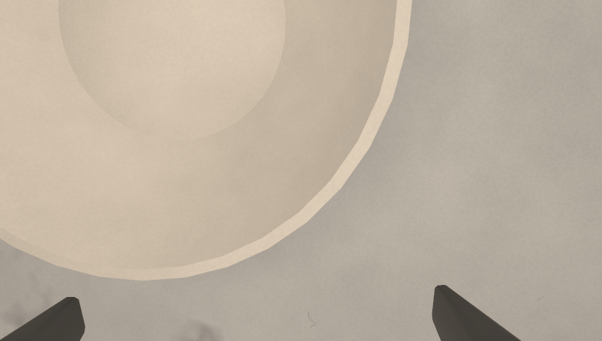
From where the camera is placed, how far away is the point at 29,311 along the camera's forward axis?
15.5 cm

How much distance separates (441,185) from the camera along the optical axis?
131 millimetres

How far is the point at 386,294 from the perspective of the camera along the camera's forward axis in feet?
0.46

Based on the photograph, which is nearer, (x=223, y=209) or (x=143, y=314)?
(x=223, y=209)

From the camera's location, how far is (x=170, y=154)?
0.13 metres

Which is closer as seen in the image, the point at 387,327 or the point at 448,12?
the point at 448,12

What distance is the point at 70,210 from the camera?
11.6 centimetres

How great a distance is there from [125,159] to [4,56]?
44 mm

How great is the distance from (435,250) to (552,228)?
0.04 meters

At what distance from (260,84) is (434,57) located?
52 millimetres

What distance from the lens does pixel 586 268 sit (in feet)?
0.43

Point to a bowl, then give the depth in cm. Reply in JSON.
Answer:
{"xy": [184, 124], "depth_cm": 13.0}

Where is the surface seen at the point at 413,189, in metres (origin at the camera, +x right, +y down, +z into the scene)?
(0.036, 0.006, 0.132)

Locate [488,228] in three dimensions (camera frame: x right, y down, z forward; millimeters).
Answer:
(60, 18, 132)

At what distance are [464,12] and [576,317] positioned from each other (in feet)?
0.34

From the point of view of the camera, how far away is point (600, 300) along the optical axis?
0.440 feet

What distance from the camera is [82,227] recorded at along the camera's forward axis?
0.11 metres
